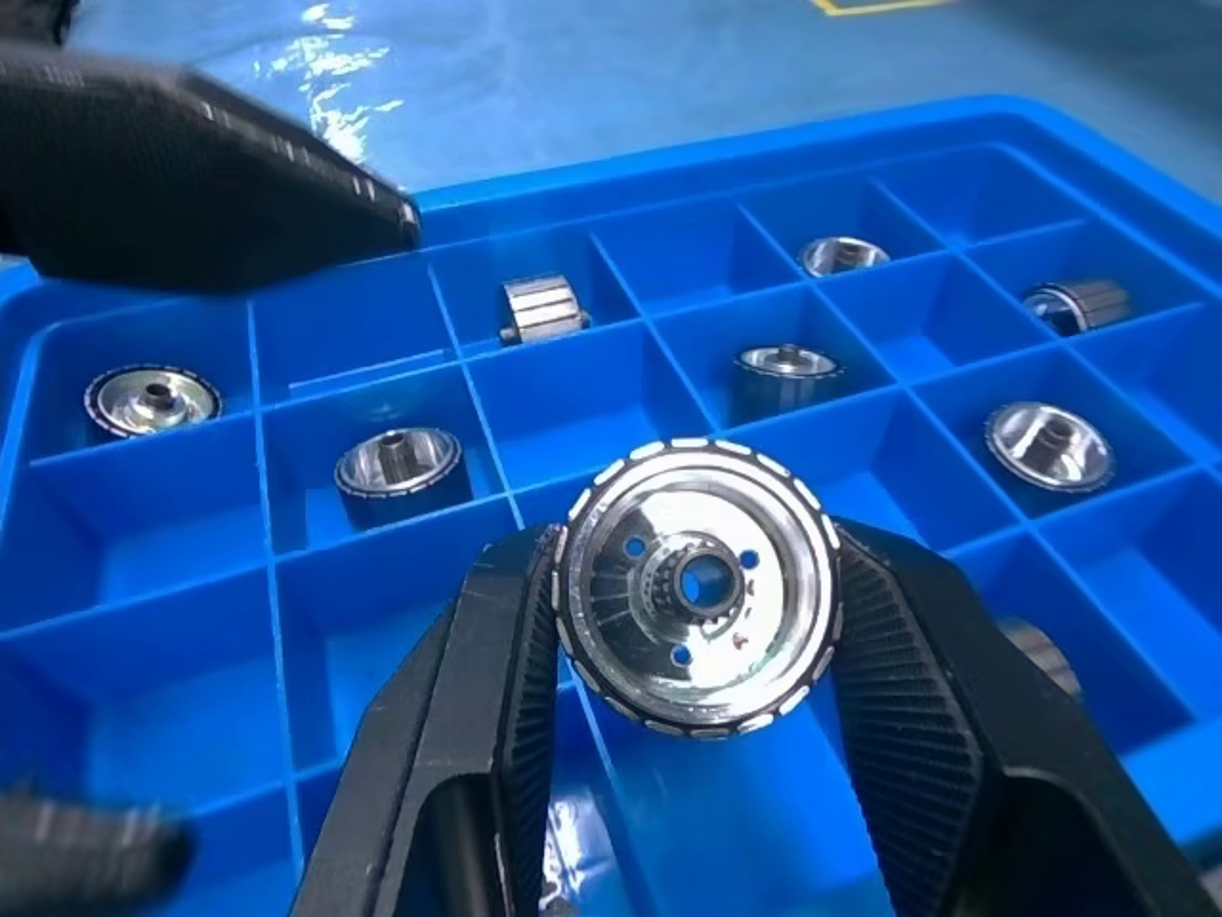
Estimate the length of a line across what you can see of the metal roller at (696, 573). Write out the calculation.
True size ≈ 3.5 cm
Opposite edges: (696, 440), (696, 736)
Size in the image = 736 − 440 = 296 px
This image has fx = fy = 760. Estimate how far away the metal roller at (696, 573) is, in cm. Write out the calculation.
Distance = focal length × true size / size in the image = 760 × 3.5 / 296 = 9.0 cm
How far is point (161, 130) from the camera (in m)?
0.087
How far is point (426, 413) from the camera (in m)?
0.208
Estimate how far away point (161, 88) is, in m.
0.085
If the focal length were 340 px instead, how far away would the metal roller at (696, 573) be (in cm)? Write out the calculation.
Distance = focal length × true size / size in the image = 340 × 3.5 / 296 = 4.0 cm
